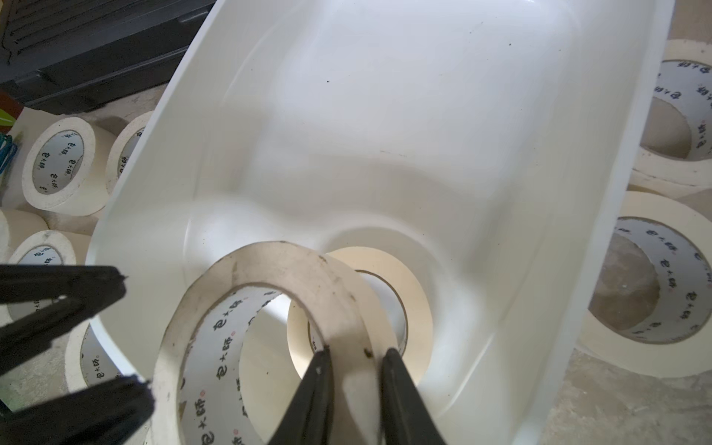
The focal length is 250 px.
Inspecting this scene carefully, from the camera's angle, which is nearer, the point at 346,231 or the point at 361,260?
the point at 361,260

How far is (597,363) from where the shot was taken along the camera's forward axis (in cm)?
19.6

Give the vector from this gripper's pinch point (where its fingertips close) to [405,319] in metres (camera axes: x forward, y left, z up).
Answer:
(0.097, -0.039, -0.019)

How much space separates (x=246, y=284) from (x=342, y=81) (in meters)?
0.251

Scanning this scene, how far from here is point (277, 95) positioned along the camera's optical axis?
0.301 m

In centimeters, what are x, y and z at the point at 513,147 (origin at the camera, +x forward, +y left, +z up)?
(23.6, -15.0, 6.6)

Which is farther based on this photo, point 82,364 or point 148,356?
point 82,364

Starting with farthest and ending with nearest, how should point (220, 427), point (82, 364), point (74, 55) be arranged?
point (74, 55)
point (82, 364)
point (220, 427)

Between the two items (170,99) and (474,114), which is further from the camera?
(474,114)

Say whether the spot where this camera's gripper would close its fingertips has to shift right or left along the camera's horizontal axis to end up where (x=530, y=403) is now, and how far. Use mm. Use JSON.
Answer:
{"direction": "right", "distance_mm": 87}

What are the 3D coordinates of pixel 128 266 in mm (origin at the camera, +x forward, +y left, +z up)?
(214, 194, -36)

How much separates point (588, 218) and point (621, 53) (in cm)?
11.8

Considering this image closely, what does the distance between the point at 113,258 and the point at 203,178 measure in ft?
0.324

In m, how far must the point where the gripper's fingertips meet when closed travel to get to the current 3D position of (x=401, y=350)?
0.134

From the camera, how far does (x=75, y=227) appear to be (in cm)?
32.9

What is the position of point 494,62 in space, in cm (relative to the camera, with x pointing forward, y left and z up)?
(25.8, -14.5, 15.4)

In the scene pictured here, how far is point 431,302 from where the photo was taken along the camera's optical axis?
22.2 centimetres

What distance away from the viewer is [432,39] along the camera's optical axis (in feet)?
0.910

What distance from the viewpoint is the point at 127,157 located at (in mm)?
294

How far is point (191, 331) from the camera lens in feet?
0.394

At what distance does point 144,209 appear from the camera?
0.727ft

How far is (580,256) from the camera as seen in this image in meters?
0.135

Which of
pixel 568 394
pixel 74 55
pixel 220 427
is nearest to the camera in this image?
pixel 220 427

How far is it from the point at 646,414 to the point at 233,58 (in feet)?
1.467

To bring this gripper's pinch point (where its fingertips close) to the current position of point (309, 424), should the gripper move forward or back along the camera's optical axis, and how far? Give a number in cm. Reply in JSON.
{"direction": "back", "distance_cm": 3.2}

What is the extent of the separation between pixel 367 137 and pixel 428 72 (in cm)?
9.3

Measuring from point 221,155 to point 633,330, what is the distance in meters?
0.398
